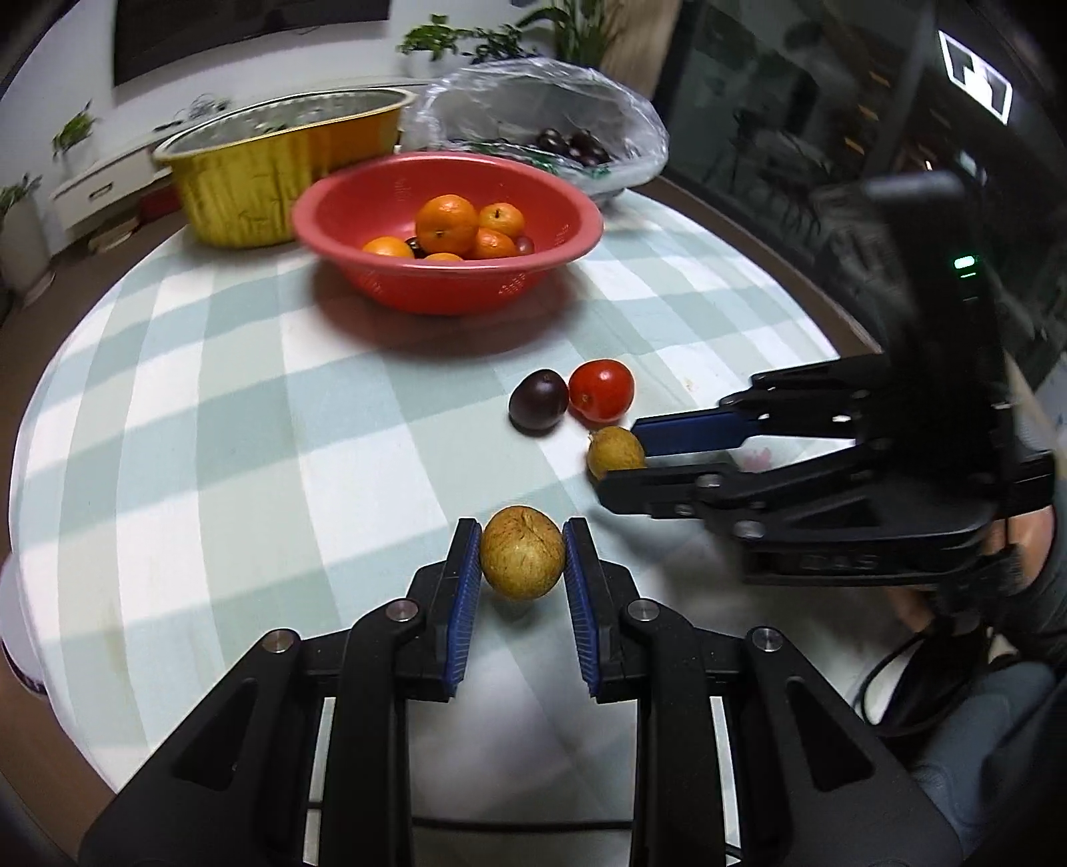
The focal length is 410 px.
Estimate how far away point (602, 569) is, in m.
0.10
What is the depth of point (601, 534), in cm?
17.1
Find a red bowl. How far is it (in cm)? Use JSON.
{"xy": [368, 200], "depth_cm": 26.0}
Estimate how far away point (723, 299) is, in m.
0.32
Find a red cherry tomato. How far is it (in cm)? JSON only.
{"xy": [601, 387], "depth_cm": 19.0}
